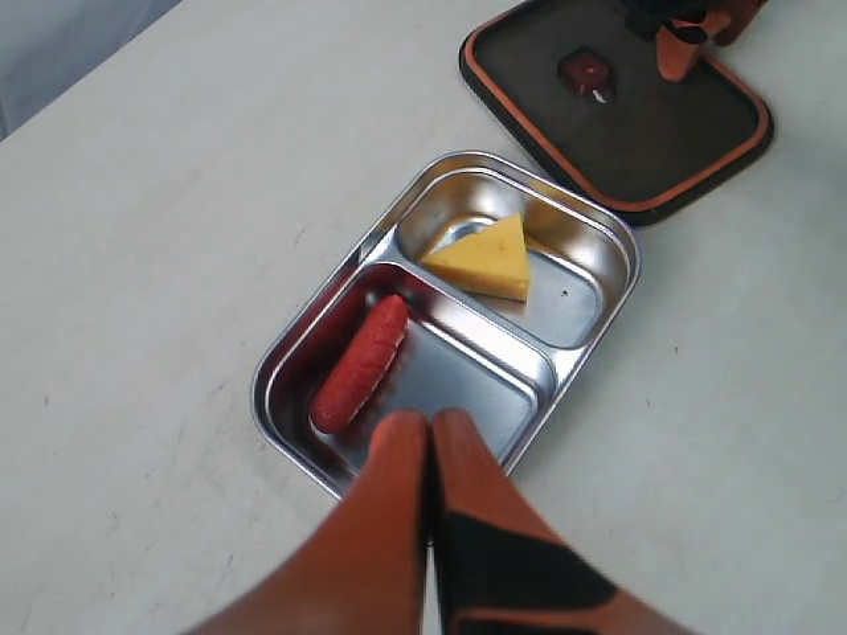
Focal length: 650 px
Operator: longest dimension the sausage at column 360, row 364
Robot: 0.096 metres.
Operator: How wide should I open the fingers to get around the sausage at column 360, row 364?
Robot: I'd say 0.030 metres.
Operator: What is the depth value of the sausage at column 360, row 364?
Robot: About 0.398 metres from the camera.
